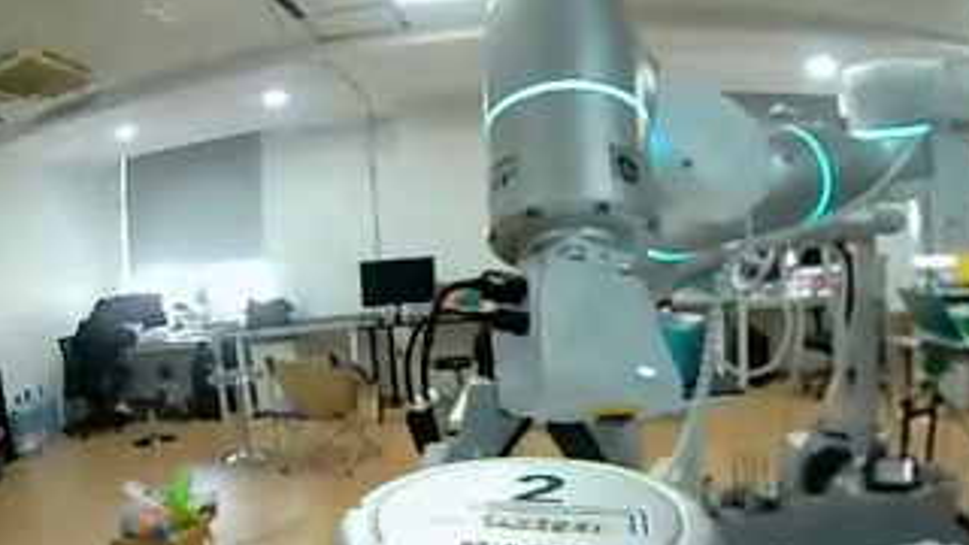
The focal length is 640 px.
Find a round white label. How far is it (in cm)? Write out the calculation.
Pixel: (549, 537)
Endpoints: (373, 535), (679, 535)
Size in pixels = 679 − 373 = 306 px
Physical size ≈ 3.7 cm
Depth = focal length × physical size ÷ size in pixels = 640 × 3.7 ÷ 306 = 7.7 cm
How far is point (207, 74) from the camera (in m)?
3.560
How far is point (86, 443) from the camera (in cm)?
398.5
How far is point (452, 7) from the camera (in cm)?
341.2
